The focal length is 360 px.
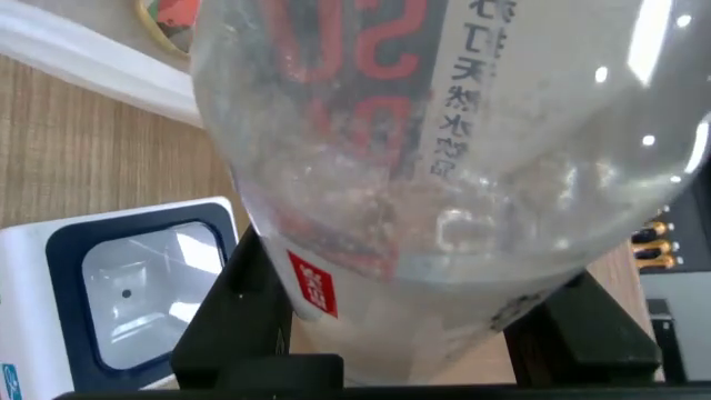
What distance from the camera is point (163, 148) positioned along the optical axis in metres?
0.28

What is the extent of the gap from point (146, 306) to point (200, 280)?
0.03m

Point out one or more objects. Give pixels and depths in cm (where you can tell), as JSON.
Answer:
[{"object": "clear bottle", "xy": [446, 167]}, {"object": "white scanner", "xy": [122, 290], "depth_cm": 19.1}, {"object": "white bag", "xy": [67, 50], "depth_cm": 16.0}]

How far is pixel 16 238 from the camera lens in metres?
0.16

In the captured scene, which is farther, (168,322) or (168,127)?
(168,127)

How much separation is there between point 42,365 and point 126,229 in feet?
0.23

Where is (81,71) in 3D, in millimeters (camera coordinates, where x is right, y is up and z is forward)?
(-130, 60, 171)

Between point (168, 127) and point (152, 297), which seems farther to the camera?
point (168, 127)

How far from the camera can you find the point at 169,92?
0.674ft

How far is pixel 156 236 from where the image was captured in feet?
0.69

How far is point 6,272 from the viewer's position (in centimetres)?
16.1

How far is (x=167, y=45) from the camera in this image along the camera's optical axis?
28.8cm

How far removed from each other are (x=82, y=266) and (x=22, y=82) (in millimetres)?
133

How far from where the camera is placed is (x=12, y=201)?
20.7cm

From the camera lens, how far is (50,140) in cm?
22.7

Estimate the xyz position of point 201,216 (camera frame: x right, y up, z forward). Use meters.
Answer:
(-0.098, -0.012, 0.231)

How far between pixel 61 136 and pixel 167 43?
0.354 feet

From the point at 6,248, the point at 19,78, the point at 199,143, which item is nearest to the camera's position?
the point at 6,248
